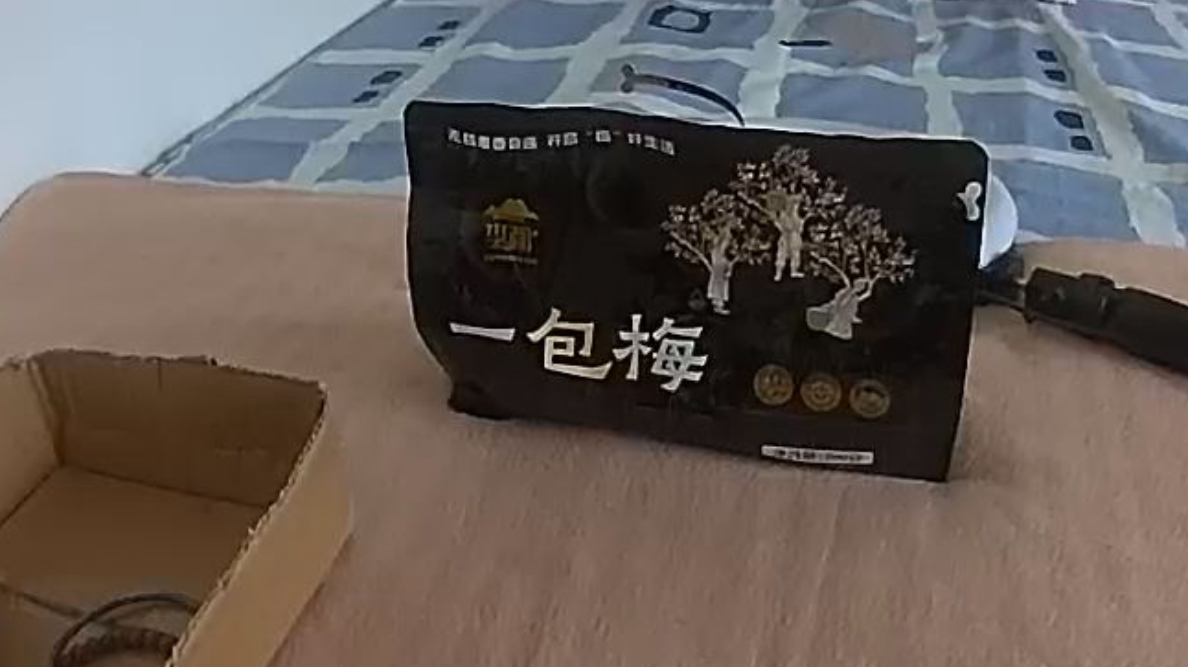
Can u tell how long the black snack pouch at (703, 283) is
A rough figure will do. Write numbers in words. twenty-three centimetres
